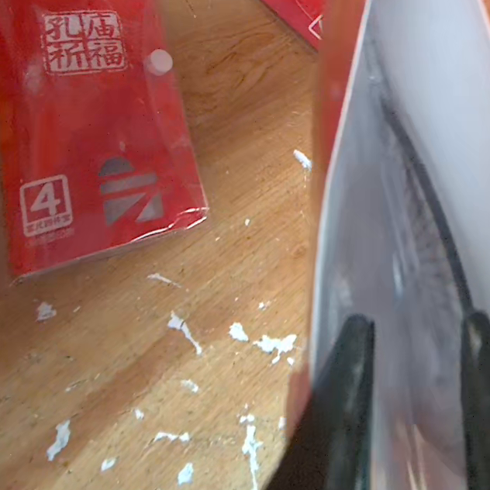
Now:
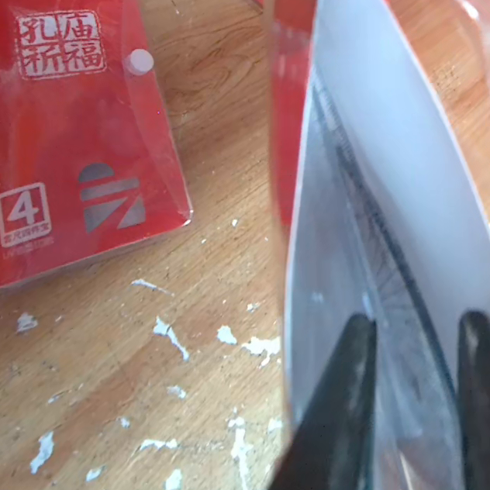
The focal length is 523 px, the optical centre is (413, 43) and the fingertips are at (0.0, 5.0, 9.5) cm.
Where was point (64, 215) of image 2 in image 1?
[85, 208]
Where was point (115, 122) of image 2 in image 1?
[135, 120]
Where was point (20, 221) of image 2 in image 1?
[42, 211]
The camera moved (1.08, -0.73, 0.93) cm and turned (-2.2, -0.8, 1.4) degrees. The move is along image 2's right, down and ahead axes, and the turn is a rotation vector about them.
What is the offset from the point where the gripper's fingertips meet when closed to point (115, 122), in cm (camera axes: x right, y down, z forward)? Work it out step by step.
Same point in image 1: (135, 120)
Lens distortion: small
Without the rotation = (135, 120) rotated by (2.2, 0.8, -1.4) degrees = (147, 106)
Disparity in x = 147 - 115 = 32 px
Pixels from centre = 147 - 413 = -266 px
Depth = (focal length · move right - pixels from centre · move ahead) / disparity = (523 · 1.08 - (-266) · 0.93) / 32 = (564.84 - (-247.38)) / 32 = 812.22 / 32 = 25.4 cm
Right of the camera ≈ -14.5 cm
Down from the camera ≈ 3.6 cm
Offset = (right, down, depth) - fingertips = (-14.5, 3.6, 25.4) - (0.0, 5.0, 9.5) = (-14.5, -1.4, 15.9) cm
Between the fingers? no
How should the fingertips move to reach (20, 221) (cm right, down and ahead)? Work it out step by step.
Same point in image 1: (42, 211)
Lens distortion: small
Without the rotation = (42, 211) rotated by (2.2, 0.8, -1.4) degrees = (61, 196)
Disparity in x = 61 - 20 = 41 px
Pixels from centre = 61 - 413 = -352 px
Depth = (focal length · move right - pixels from centre · move ahead) / disparity = (523 · 1.08 - (-352) · 0.93) / 41 = (564.84 - (-327.36)) / 41 = 892.2 / 41 = 21.8 cm
Right of the camera ≈ -16.5 cm
Down from the camera ≈ 7.0 cm
Offset = (right, down, depth) - fingertips = (-16.5, 7.0, 21.8) - (0.0, 5.0, 9.5) = (-16.5, 2.0, 12.3) cm
Between the fingers? no
